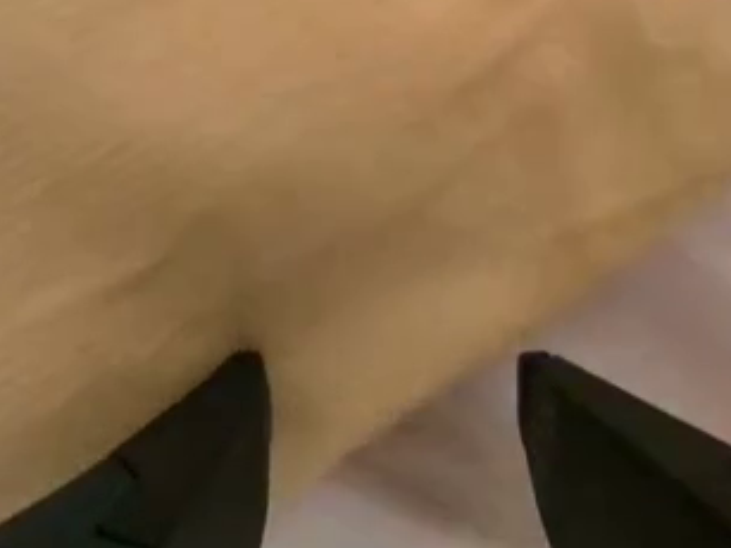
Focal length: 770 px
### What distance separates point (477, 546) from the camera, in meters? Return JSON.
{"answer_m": 0.114}

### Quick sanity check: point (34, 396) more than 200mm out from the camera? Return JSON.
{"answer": false}

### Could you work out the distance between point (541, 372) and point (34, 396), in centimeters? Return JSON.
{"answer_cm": 6.6}

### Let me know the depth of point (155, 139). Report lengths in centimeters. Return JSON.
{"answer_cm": 10.2}

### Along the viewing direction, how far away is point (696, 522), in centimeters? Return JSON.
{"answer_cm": 6.7}

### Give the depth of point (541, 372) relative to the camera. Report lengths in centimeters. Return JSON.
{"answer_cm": 9.9}

